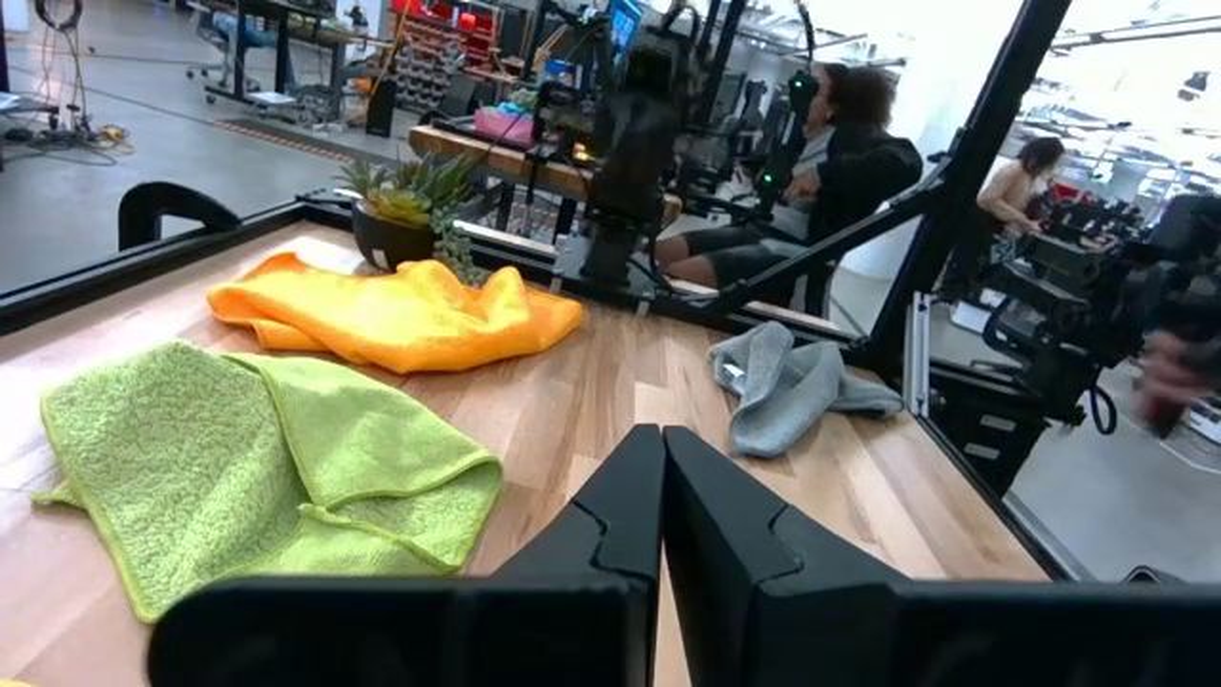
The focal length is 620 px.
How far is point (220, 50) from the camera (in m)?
4.903
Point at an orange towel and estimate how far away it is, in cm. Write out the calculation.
Position in the image: (409, 321)
Edge pixels: (211, 308), (579, 323)
Size in the image = √((579 - 211)² + (323 - 308)²) = 368 px
Physical size ≈ 31.5 cm
Depth = focal length × physical size / size in the image = 620 × 31.5 / 368 = 53.1 cm
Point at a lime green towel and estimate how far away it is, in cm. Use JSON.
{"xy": [256, 466], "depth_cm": 31.3}
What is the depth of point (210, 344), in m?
0.432
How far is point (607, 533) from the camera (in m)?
0.066
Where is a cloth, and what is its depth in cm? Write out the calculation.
Position in the image: (790, 382)
Edge pixels: (781, 325), (815, 420)
Size in the image = √((815 - 781)² + (420 - 325)²) = 101 px
Physical size ≈ 9.7 cm
Depth = focal length × physical size / size in the image = 620 × 9.7 / 101 = 59.5 cm
